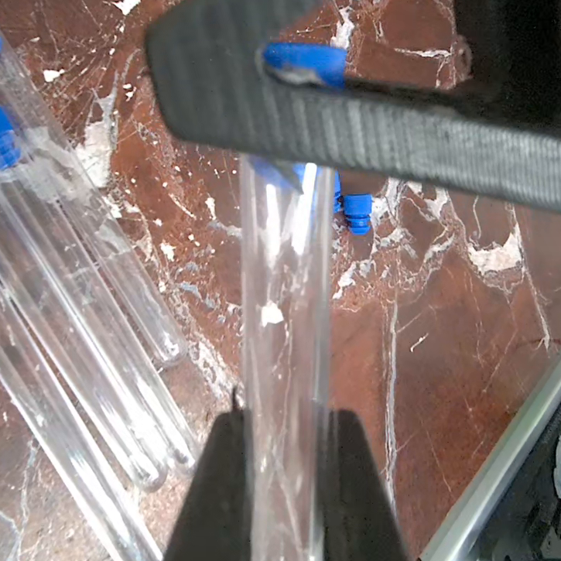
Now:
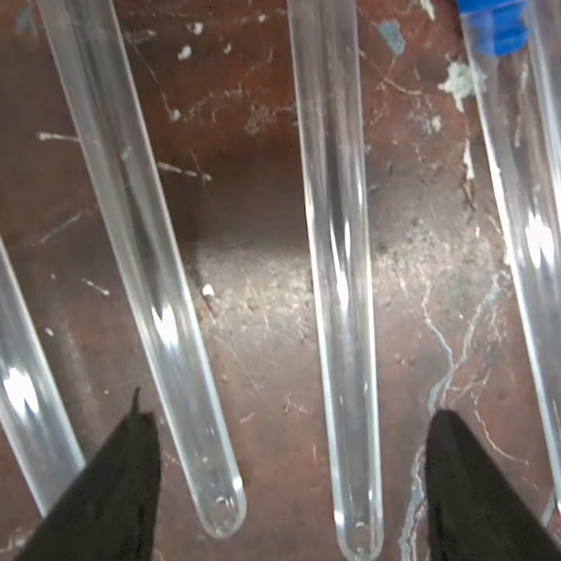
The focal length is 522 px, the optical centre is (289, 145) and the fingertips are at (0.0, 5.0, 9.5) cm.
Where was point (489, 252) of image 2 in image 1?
[19, 426]
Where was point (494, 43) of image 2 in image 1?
out of view
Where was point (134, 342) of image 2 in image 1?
out of view
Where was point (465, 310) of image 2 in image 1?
[14, 480]
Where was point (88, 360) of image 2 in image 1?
out of view
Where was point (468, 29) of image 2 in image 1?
out of view
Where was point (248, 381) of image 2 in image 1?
out of view
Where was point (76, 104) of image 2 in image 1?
out of view
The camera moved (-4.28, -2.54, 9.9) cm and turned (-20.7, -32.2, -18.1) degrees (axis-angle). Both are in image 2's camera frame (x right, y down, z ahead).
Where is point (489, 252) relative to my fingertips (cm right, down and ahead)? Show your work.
Same point in image 1: (19, 426)
Lens distortion: small
Corrected for the turn = (19, 426) rotated by (20.7, 32.2, 18.1) degrees = (310, 160)
Parallax in x = 310 − 489 = -179 px
Pixels from centre = 310 − 289 = 21 px
Depth = (focal length × move right − pixels from centre × move ahead) / parallax = (522 × (-4.28) − 21 × 9.9) / (-179) = (-2234.16 − 207.9) / (-179) = -2442.06 / (-179) = 13.6 cm
Right of the camera ≈ 5.2 cm
Down from the camera ≈ 2.6 cm
Offset = (right, down, depth) − fingertips = (5.2, 2.6, 13.6) − (0.0, 5.0, 9.5) = (5.2, -2.4, 4.1) cm
If I closed now, would that point be between the fingertips? no
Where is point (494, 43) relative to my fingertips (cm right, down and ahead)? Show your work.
Same point in image 1: out of view, so can't triangulate
Depth by eye ≈ 11.5 cm
Right of the camera = (x − centre x) × depth / focal length = (494 − 289) × 11.5 / 522 = 4.5 cm
Down from the camera = (y − centre y) × depth / focal length = (43 − 145) × 11.5 / 522 = -2.2 cm
Offset = (right, down, depth) − fingertips = (4.5, -2.2, 11.5) − (0.0, 5.0, 9.5) = (4.5, -7.2, 2.0) cm
If I closed now, would that point be between the fingertips? no
